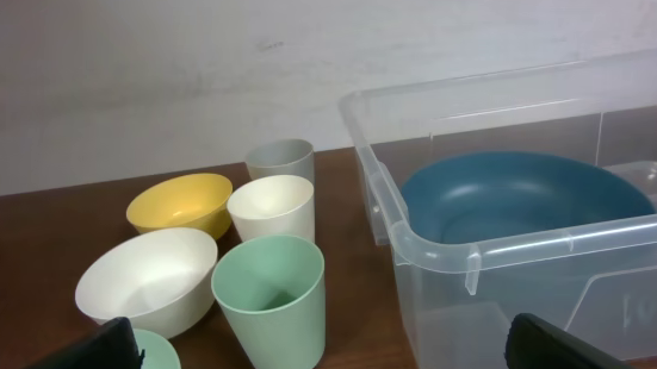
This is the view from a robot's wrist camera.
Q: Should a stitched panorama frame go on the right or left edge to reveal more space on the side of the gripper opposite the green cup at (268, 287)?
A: right
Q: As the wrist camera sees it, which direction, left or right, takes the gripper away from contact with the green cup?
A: right
